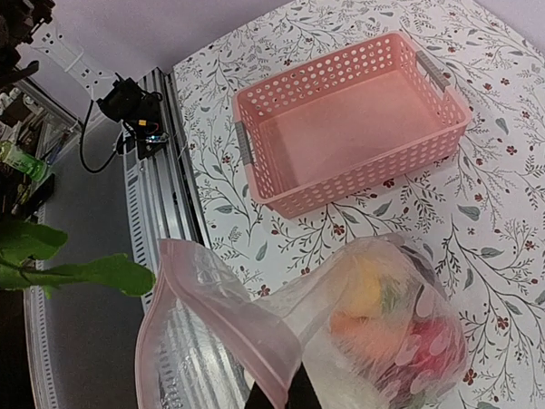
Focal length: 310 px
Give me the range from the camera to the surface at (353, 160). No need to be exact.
17 in
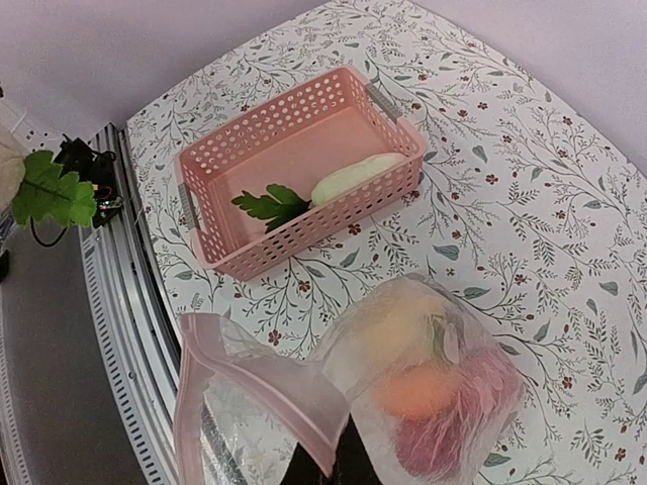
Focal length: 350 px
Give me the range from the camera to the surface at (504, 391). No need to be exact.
11 in
